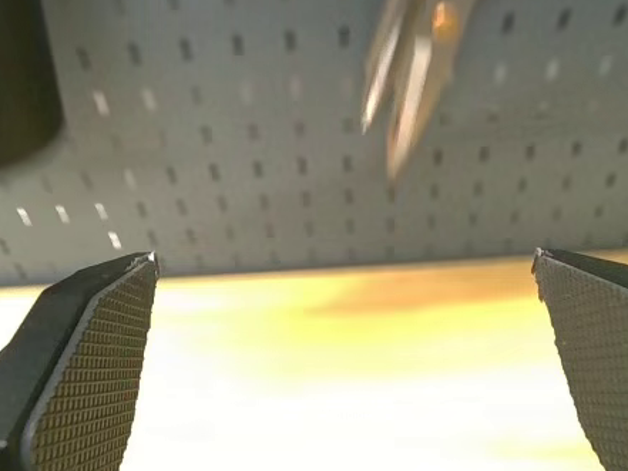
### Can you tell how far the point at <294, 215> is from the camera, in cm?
The depth is 30.3 centimetres.

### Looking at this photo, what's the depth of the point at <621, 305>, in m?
I'd estimate 0.079 metres.

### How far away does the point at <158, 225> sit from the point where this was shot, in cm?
About 30.4 centimetres.

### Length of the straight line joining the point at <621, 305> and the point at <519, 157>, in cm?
Looks like 21.1 centimetres.

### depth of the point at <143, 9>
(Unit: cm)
Roughly 21.4 centimetres from the viewpoint.

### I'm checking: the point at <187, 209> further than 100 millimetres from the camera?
yes

